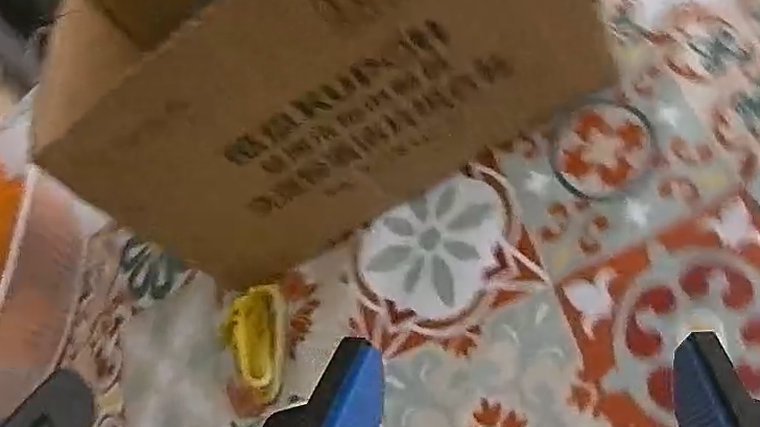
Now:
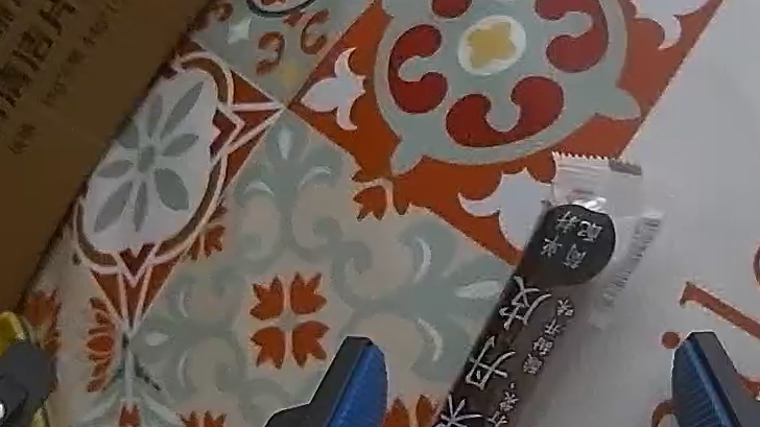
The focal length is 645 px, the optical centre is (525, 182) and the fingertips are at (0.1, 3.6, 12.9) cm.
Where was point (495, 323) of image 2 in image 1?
out of view
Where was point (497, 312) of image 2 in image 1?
out of view
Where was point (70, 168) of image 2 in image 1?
[364, 210]
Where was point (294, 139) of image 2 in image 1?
[548, 314]
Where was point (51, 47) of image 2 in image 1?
[384, 140]
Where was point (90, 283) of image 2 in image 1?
[353, 306]
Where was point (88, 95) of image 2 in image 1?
[399, 173]
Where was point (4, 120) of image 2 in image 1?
[327, 176]
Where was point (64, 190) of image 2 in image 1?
[351, 219]
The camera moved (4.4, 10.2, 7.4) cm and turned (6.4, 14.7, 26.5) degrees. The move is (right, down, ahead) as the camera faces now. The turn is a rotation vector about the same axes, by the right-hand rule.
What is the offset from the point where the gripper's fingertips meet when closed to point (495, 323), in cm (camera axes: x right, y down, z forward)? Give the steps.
Match in image 1: out of view, so can't triangulate
Estimated depth ≈ 12.4 cm
Right of the camera = (x − centre x) × depth ÷ focal length = (495 − 525) × 12.4 ÷ 645 = -0.6 cm
Down from the camera = (y − centre y) × depth ÷ focal length = (323 − 182) × 12.4 ÷ 645 = 2.7 cm
From the fingertips = (right, down, depth) − fingertips = (-0.6, 2.7, 12.4) − (0.1, 3.6, 12.9) = (-0.7, -0.9, -0.5) cm
Between the fingers? yes
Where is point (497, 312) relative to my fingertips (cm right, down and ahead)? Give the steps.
Match in image 1: out of view, so can't triangulate
Estimated depth ≈ 12.6 cm
Right of the camera = (x − centre x) × depth ÷ focal length = (497 − 525) × 12.6 ÷ 645 = -0.5 cm
Down from the camera = (y − centre y) × depth ÷ focal length = (312 − 182) × 12.6 ÷ 645 = 2.5 cm
From the fingertips = (right, down, depth) − fingertips = (-0.5, 2.5, 12.6) − (0.1, 3.6, 12.9) = (-0.6, -1.1, -0.3) cm
Between the fingers? maybe
